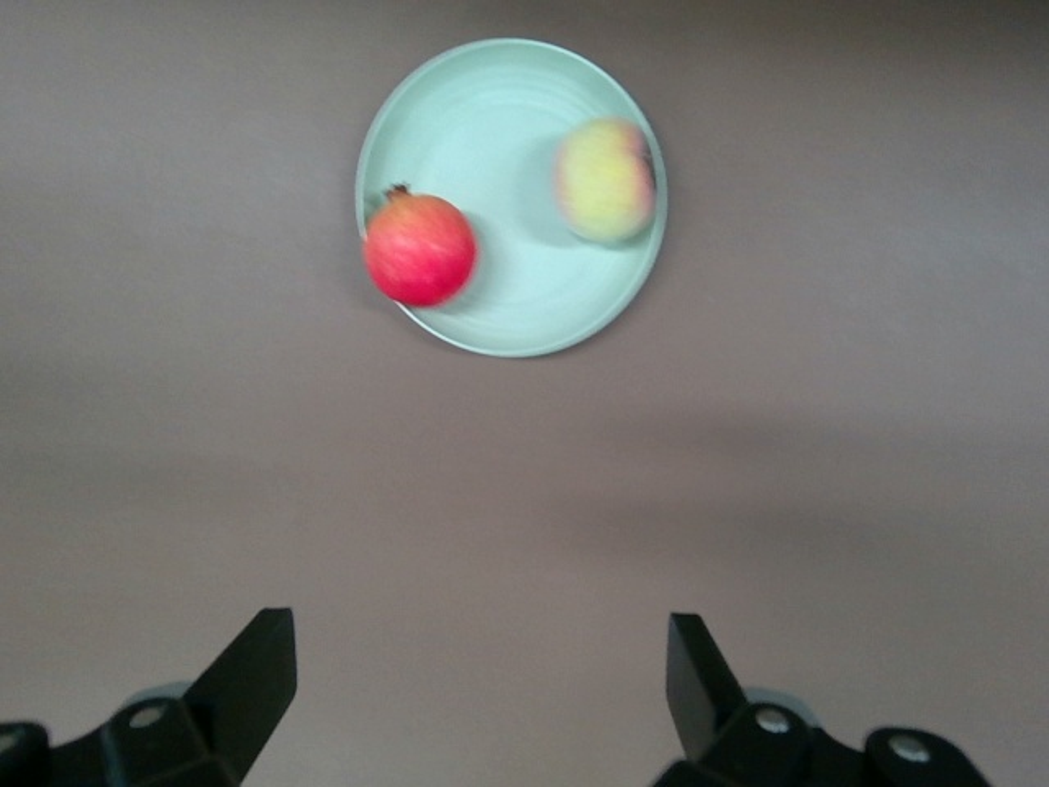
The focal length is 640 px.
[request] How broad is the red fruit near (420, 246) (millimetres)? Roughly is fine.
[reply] Approx. 75 mm.
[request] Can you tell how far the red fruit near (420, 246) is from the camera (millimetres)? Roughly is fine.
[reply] Approx. 424 mm.
